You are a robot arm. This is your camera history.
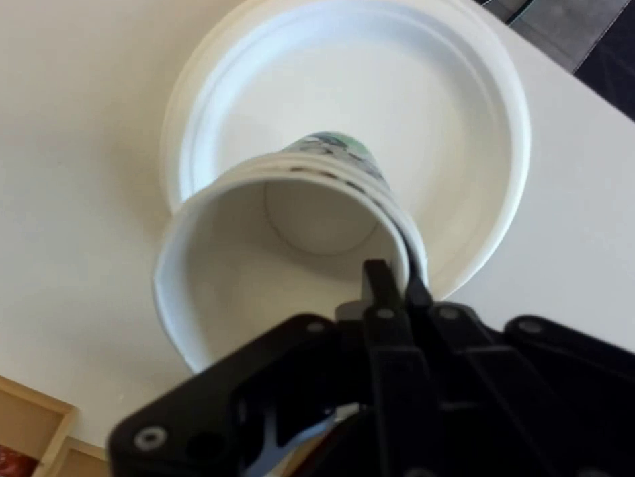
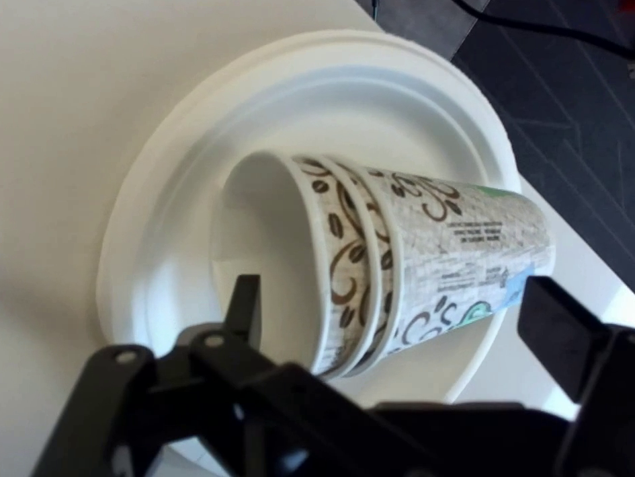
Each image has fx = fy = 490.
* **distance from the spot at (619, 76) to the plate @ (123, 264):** 66.0 inches
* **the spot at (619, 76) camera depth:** 58.5 inches
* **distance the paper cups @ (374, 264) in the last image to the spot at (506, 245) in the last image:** 3.1 inches
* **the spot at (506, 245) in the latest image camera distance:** 8.4 inches
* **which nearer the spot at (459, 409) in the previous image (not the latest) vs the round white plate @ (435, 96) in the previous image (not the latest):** The spot at (459, 409) in the previous image (not the latest)
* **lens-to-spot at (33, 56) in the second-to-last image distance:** 11.0 inches
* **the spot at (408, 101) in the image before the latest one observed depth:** 12.0 inches
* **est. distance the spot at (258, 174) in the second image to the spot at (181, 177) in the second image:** 1.5 inches
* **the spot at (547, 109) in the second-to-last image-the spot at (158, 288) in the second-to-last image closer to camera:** The spot at (158, 288) in the second-to-last image
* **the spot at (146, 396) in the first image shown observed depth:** 14.8 inches
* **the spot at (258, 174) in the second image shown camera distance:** 7.4 inches
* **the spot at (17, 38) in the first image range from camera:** 10.8 inches
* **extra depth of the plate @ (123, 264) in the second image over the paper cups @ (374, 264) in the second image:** 1.6 inches
